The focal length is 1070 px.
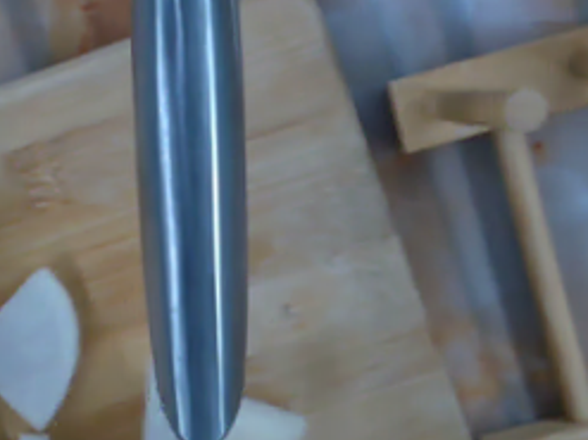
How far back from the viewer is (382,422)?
0.32 metres

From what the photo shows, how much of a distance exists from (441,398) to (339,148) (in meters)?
0.08

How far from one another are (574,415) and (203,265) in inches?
8.07

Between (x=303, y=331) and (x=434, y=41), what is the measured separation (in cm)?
9.5

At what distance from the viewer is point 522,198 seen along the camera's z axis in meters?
0.32

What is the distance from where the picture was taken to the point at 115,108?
0.31 metres

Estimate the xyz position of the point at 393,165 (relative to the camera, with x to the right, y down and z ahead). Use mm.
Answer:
(30, -16, 327)

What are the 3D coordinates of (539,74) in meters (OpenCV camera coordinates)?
(0.070, -0.041, 0.315)

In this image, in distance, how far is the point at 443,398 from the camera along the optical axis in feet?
1.04

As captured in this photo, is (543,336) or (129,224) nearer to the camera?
(129,224)

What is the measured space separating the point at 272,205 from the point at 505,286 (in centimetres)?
7.7

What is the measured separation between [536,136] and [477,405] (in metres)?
0.08

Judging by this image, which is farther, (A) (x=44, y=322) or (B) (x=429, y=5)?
(B) (x=429, y=5)

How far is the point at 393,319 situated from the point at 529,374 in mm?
50

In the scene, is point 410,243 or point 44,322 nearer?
point 44,322

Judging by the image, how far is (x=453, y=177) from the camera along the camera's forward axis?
328mm

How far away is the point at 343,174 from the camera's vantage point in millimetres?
311

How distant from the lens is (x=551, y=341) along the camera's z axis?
1.080 feet

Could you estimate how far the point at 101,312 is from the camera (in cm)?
31.0

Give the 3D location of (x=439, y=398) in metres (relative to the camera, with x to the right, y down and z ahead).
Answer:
(0.043, 0.052, 0.318)

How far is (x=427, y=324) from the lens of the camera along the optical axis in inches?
12.43
